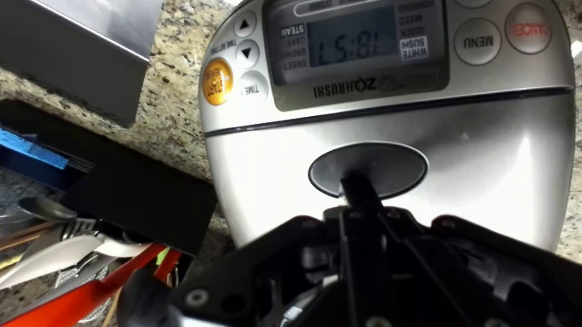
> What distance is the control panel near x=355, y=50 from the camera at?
6.3 inches
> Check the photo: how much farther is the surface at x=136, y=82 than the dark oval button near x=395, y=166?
8.9 inches
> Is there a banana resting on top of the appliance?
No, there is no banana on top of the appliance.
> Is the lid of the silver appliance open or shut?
The lid of the silver appliance is shut.
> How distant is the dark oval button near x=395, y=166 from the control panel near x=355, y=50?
2.4 inches
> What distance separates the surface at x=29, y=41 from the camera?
15.2 inches
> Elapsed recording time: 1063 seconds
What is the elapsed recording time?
1063 seconds
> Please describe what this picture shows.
The picture shows a black gripper touching the oval button on a silver Zojirushi cooker, seen upside down on a speckled stone counter, with assorted utensils at the lower left.
